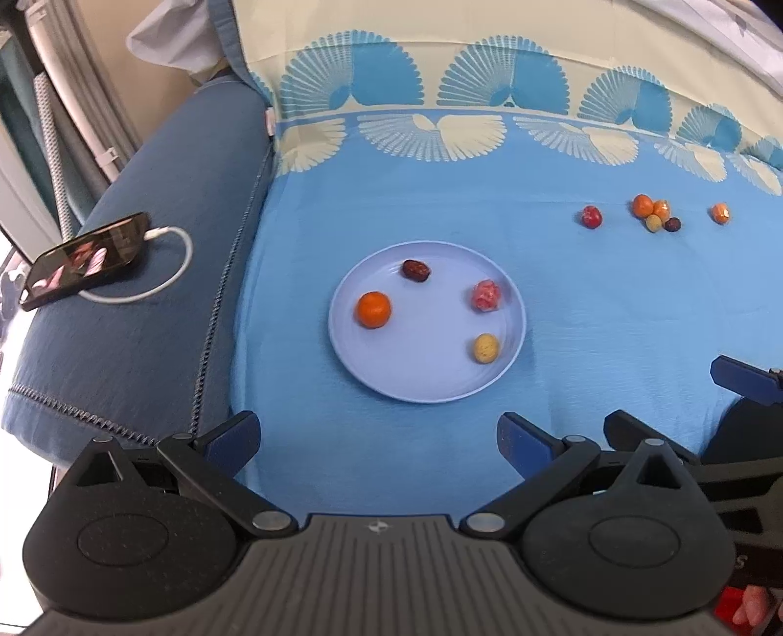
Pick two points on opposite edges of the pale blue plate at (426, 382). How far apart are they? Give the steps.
True size ≈ 19.7 cm
Edges: (328, 322), (525, 322)
Apparent size = 525 - 328 = 197 px
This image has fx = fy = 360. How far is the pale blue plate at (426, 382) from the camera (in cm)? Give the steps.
Distance from the camera = focal length · true size / apparent size = 360 · 19.7 / 197 = 36.0 cm
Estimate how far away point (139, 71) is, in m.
0.598
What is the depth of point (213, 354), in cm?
33.3
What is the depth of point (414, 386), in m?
0.334
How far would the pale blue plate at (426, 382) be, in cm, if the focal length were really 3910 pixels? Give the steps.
Distance from the camera = focal length · true size / apparent size = 3910 · 19.7 / 197 = 391.0 cm
